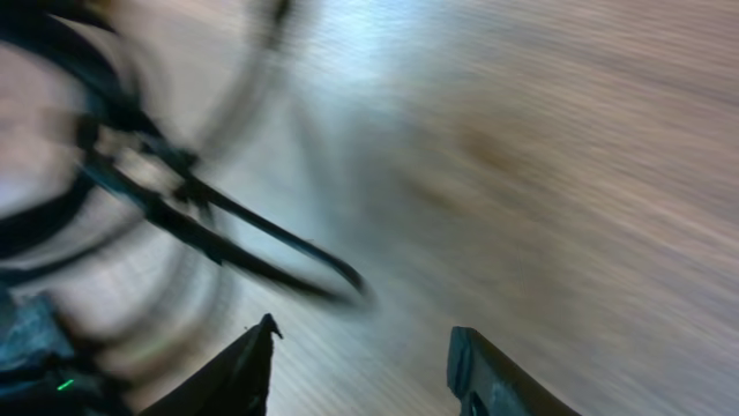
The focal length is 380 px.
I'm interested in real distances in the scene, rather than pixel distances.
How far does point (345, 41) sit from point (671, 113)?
0.159m

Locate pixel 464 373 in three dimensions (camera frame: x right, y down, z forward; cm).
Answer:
(2.3, 3.9, 8.7)

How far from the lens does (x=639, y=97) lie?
0.486 ft

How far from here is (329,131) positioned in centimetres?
22.2

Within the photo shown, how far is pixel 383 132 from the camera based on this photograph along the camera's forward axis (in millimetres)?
205

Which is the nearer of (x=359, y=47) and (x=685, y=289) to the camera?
(x=685, y=289)

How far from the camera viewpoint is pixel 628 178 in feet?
0.497

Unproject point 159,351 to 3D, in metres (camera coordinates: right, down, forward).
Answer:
(-0.180, 0.126, 0.325)

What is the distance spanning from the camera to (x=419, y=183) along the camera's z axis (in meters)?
0.196

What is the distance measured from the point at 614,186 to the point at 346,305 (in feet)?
0.492

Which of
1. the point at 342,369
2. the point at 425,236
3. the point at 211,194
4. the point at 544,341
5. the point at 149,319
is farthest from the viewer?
the point at 149,319

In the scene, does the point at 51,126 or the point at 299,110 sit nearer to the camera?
the point at 299,110

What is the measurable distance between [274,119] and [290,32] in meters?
0.054

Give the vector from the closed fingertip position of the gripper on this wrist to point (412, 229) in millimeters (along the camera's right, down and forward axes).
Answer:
(25, -23, 105)

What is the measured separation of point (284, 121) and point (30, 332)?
0.410 m

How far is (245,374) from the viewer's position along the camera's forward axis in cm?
7.4

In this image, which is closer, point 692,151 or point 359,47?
point 692,151

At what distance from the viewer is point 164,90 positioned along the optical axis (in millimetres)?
299

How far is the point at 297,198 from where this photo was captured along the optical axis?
0.238 metres

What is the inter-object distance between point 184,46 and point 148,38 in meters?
0.049

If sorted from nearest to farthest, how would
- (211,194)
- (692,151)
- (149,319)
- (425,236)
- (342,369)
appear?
(692,151) → (425,236) → (342,369) → (211,194) → (149,319)

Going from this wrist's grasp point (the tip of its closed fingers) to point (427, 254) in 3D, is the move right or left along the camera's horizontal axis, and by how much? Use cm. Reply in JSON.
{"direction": "right", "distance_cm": 3.3}

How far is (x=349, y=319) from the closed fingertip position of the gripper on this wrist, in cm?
13.3

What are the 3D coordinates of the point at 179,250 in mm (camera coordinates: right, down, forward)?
(-151, 35, 302)

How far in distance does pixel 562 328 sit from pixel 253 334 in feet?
0.468

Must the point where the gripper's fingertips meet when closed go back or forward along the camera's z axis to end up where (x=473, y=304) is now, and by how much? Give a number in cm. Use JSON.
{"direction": "forward", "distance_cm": 9.1}

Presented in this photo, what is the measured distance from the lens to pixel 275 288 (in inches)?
9.92
